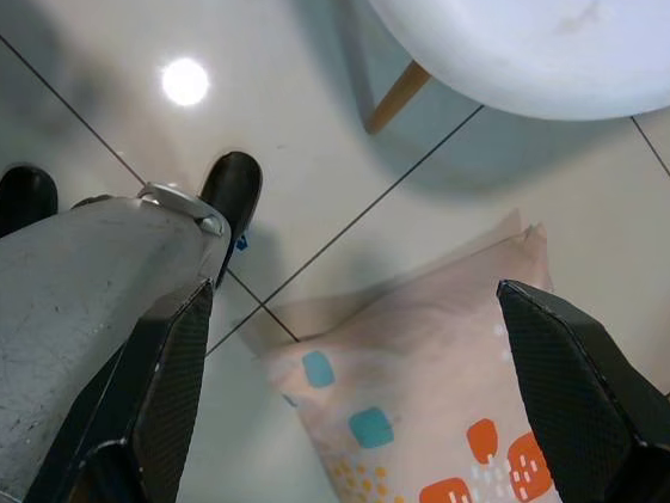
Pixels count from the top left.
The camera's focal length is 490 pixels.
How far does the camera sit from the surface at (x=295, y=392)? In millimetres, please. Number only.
700

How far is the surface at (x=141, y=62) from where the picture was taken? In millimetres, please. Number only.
594

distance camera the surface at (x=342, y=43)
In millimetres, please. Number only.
628

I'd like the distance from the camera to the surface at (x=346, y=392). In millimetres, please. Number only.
703

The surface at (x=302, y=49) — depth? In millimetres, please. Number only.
618

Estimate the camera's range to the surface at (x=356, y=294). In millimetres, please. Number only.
696

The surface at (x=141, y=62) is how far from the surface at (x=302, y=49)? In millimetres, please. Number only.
205

